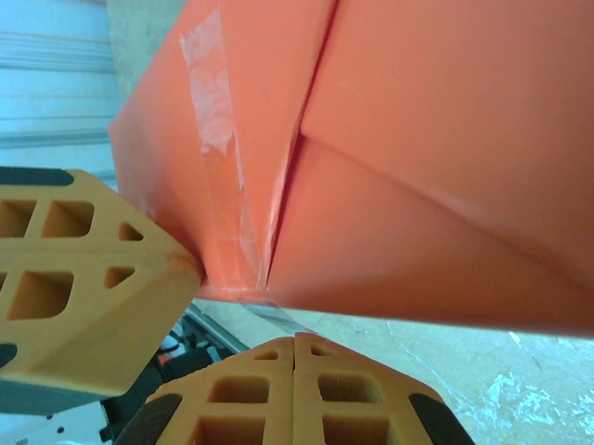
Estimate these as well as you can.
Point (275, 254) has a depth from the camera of 0.068 meters.
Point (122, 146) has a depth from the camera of 0.125 meters.
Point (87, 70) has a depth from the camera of 0.595 meters.
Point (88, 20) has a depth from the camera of 0.581 meters.
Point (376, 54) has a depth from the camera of 0.043 meters.
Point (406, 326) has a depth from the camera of 0.238 meters.
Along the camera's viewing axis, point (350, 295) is 0.059 meters out.
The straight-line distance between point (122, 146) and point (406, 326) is 0.198 meters.
